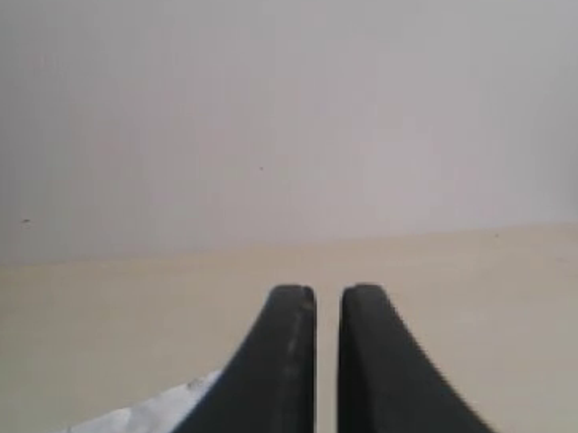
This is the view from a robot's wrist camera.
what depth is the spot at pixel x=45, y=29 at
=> I'd say 636 mm.
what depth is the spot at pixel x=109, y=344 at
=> I'd say 604 mm.
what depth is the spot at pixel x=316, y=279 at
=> I'd say 692 mm.
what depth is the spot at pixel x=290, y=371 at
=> I'd say 91 mm.
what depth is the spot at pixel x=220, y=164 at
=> I'd say 709 mm.
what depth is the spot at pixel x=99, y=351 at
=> I'd say 595 mm.
